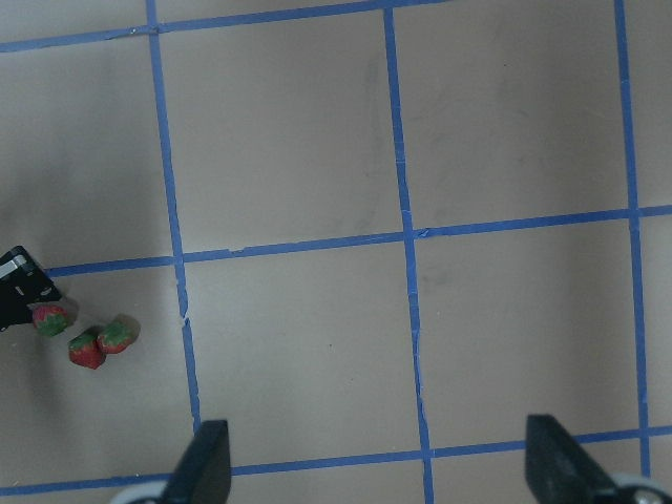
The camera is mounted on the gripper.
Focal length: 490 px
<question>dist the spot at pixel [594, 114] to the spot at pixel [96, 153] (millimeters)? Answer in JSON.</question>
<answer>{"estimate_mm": 518}</answer>
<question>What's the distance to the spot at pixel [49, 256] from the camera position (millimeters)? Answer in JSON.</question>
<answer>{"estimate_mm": 515}</answer>
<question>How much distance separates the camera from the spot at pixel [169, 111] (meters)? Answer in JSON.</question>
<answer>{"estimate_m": 0.503}</answer>
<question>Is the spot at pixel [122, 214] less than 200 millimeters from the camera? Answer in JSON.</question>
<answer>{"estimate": false}</answer>
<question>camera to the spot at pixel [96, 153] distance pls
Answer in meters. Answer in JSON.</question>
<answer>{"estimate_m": 0.506}</answer>
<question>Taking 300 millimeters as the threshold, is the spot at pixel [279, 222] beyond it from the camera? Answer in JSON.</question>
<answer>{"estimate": true}</answer>
